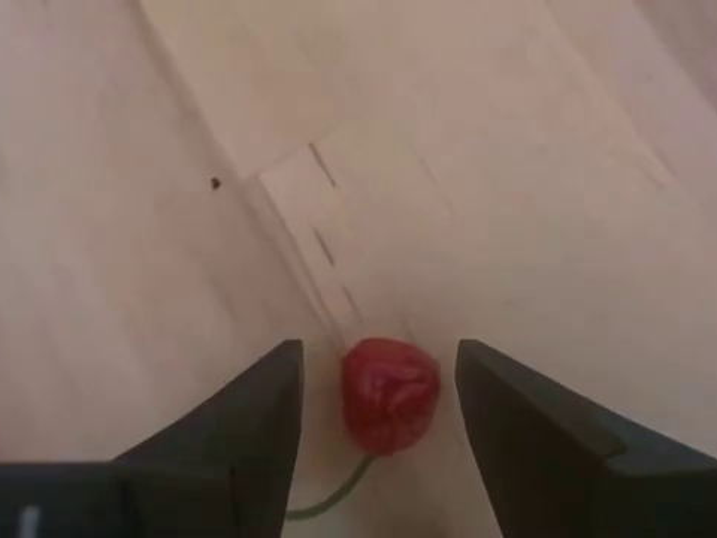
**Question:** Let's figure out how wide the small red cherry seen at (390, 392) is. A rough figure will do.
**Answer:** 2 cm

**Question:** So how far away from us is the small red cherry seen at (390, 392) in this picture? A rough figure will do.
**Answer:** 10 cm

